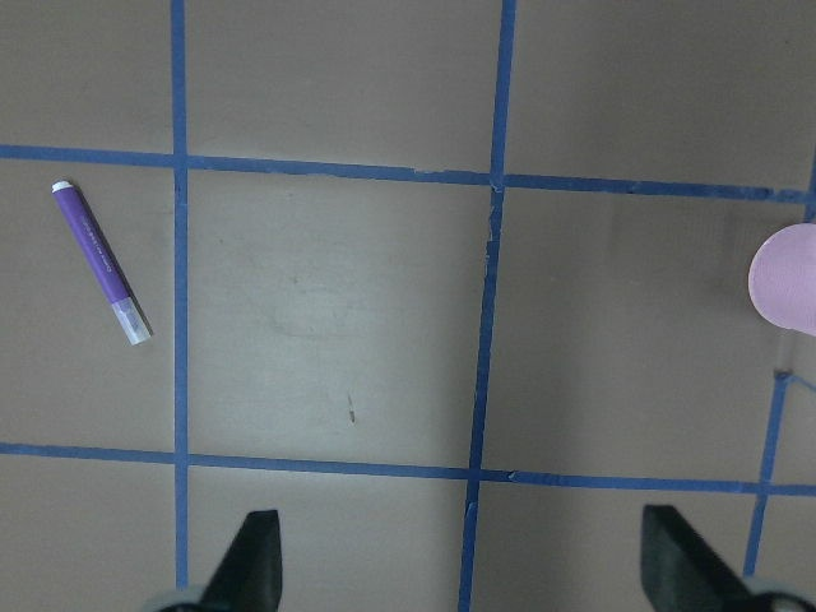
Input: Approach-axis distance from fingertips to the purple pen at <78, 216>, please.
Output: approx. 0.296 meters
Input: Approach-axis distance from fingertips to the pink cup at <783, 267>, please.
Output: approx. 0.273 meters
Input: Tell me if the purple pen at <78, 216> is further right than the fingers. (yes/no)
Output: no
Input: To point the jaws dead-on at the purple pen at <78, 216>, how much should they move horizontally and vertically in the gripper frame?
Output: 0.266 meters left, 0.094 meters up
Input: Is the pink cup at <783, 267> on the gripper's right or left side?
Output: right
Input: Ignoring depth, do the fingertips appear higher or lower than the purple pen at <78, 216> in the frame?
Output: lower
